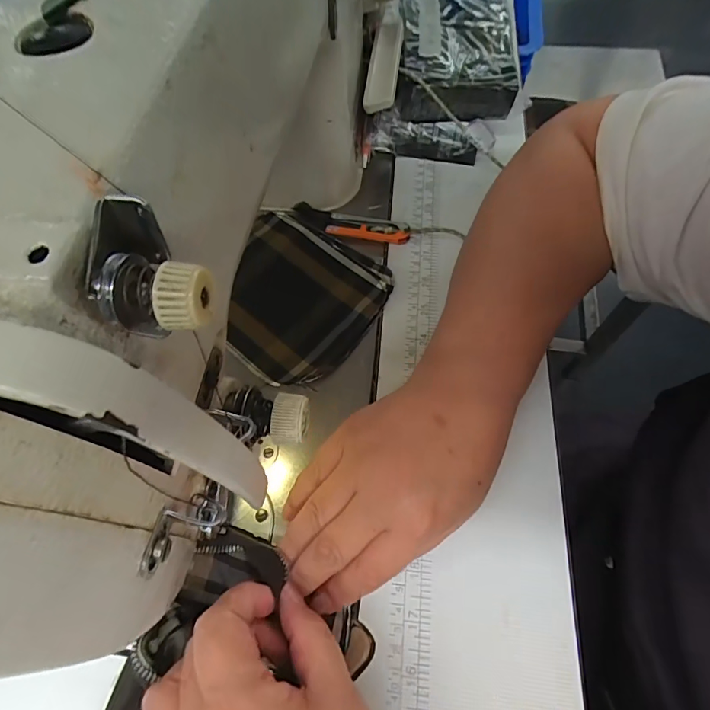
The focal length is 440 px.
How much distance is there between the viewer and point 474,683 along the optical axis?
0.763 ft

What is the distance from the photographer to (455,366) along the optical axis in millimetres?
248

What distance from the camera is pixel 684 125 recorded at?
0.25 meters

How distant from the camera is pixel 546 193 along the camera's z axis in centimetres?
28.3

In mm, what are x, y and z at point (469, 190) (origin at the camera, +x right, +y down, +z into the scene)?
(98, -140, 380)

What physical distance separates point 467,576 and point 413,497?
79 mm

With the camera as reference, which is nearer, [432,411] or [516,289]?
[432,411]

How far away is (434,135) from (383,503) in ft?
1.05

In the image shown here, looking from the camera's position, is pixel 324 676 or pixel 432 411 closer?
pixel 324 676

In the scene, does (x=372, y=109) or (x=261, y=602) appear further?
(x=372, y=109)

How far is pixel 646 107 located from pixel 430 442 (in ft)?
0.78

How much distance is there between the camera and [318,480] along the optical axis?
0.792ft

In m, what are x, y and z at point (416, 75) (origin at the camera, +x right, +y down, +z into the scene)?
(0.047, -0.216, 0.343)

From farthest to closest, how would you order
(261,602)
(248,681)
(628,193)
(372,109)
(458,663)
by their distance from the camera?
(372,109), (628,193), (458,663), (261,602), (248,681)

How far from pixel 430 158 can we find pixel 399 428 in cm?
27.3

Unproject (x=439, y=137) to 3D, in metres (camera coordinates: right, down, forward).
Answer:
(0.075, -0.192, 0.392)

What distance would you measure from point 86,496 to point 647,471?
13.91 inches

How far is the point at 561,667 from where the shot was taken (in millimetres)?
234

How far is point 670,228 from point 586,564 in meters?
0.28

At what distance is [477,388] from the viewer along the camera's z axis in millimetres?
245

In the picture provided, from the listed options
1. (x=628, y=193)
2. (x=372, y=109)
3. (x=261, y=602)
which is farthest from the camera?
(x=372, y=109)

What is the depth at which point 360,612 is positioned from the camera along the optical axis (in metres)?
0.25

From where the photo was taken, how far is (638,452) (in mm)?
342
